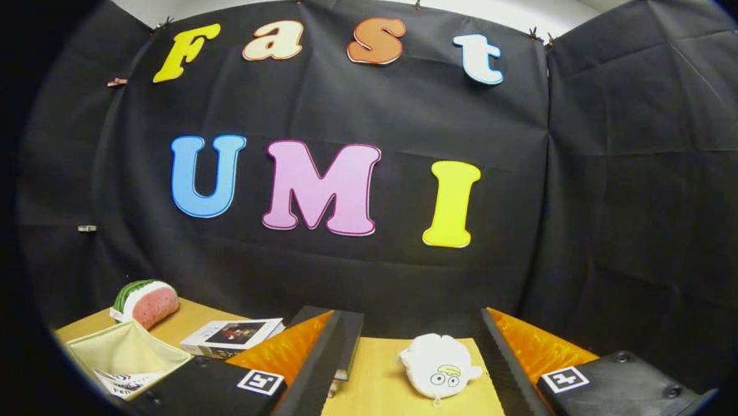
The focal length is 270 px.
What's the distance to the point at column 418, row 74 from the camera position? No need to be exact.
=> 85 cm
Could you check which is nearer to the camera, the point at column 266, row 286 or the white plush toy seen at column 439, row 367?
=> the white plush toy seen at column 439, row 367
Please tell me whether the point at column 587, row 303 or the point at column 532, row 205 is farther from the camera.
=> the point at column 532, row 205
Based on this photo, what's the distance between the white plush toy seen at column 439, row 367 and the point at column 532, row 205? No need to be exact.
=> 77 cm
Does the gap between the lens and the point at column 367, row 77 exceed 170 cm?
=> nope
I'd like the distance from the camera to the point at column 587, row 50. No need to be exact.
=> 62 cm
